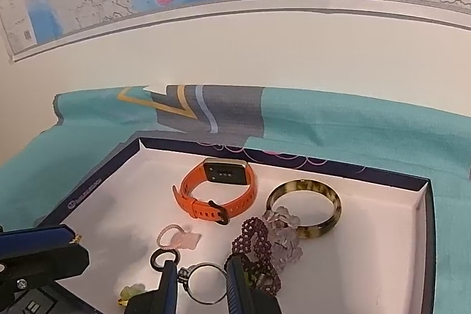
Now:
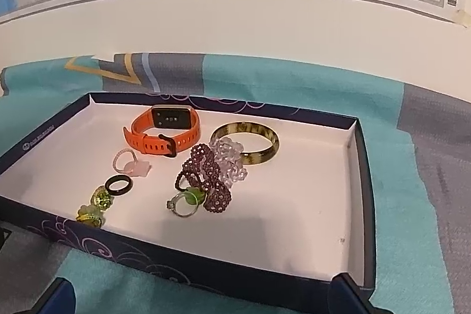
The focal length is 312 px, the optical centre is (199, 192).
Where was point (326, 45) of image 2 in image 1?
[396, 77]
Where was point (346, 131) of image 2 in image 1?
[415, 193]
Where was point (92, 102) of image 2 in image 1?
[142, 147]
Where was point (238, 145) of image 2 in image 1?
[295, 218]
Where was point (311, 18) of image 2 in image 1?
[378, 45]
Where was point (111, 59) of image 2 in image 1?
[163, 91]
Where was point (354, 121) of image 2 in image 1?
[425, 183]
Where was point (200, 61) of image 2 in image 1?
[259, 96]
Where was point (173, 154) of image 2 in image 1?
[225, 222]
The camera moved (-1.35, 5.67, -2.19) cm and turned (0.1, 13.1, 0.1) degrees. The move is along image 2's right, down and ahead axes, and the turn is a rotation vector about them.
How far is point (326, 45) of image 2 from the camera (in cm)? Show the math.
Same point in image 1: (396, 77)
Lens distortion: too large to triangulate
Estimated depth ~ 32.3 cm
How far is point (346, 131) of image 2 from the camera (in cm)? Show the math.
Same point in image 1: (415, 193)
Lens distortion: too large to triangulate
Estimated depth ~ 26.6 cm
